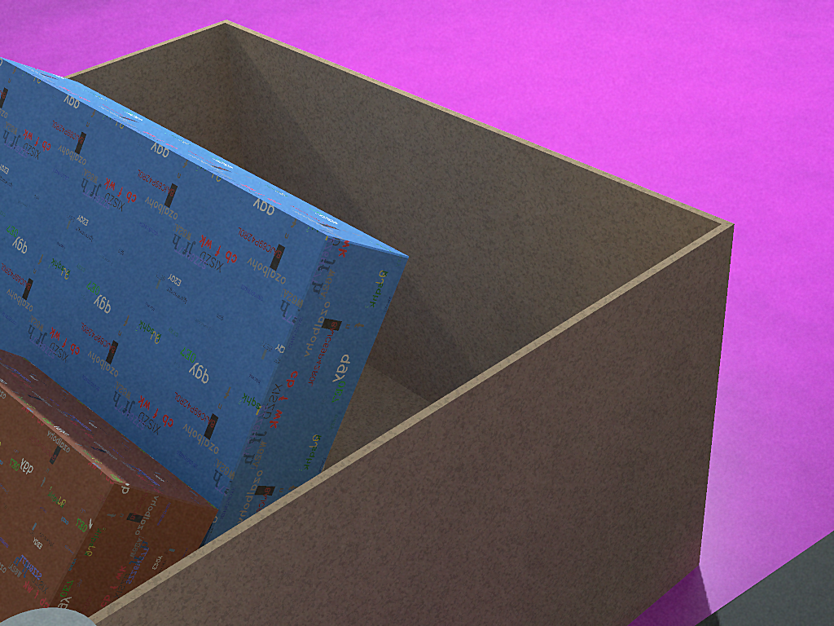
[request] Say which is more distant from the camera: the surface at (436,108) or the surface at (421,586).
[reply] the surface at (436,108)
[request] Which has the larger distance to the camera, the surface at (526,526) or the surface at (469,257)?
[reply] the surface at (469,257)
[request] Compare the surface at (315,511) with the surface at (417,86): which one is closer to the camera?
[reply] the surface at (315,511)
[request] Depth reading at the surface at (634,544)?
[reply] 660 mm
